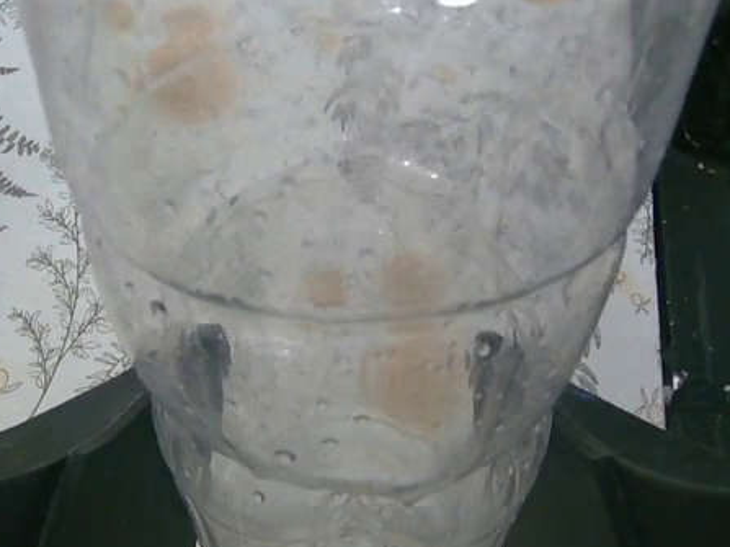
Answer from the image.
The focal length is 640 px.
[request] How far is pixel (2, 284) from me, looking through this camera?
[reply] 0.242 m or so.
[request] depth from camera for pixel (53, 265)
[reply] The depth is 0.249 m.
[request] Which is the more distant of pixel (724, 172) and pixel (347, 469)?
[reply] Pixel (724, 172) sits farther back.
[request] I'd like the distance from the camera to pixel (102, 394).
[reply] About 0.099 m from the camera.
[request] Which sits closer to the camera, pixel (35, 489) or pixel (668, 294), in this frame?
[reply] It's pixel (35, 489).
